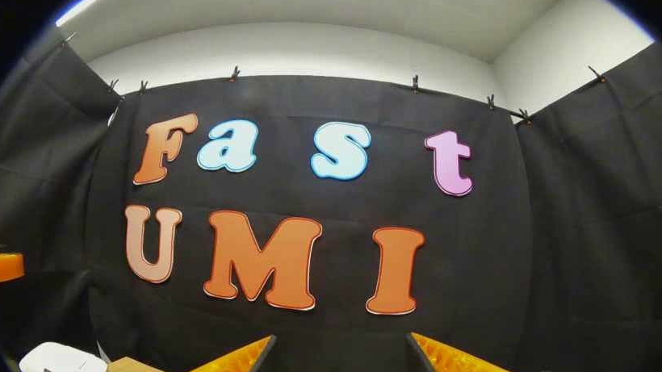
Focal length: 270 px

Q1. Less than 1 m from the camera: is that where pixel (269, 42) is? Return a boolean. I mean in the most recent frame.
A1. False

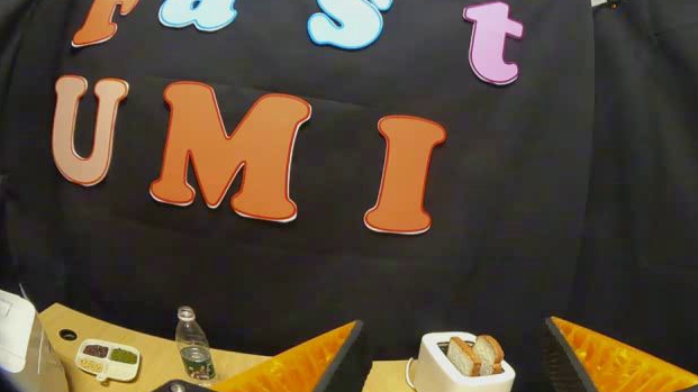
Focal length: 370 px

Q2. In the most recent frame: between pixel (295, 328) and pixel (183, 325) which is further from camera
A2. pixel (295, 328)

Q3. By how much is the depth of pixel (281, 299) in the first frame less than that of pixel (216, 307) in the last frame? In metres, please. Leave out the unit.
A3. 0.121

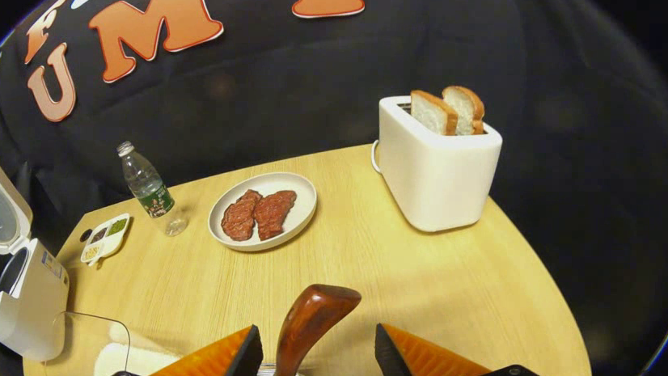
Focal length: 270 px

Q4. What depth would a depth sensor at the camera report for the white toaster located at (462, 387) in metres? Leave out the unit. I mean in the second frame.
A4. 0.492

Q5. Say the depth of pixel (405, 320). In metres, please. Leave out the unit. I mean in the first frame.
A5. 0.677

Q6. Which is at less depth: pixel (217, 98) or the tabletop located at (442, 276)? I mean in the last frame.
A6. tabletop located at (442, 276)

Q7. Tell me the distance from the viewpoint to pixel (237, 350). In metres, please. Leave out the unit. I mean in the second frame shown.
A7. 0.825

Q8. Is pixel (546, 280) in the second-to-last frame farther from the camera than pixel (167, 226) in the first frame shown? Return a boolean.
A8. True

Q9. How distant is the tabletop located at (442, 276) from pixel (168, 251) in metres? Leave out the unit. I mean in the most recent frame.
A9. 0.472

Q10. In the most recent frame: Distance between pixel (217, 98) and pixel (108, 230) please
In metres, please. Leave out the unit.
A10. 0.477

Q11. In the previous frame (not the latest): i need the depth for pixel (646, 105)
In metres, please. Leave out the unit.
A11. 0.701

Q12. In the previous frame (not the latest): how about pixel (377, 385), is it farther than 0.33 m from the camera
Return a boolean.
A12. True

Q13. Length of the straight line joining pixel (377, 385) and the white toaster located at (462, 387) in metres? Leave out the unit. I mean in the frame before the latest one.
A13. 0.258

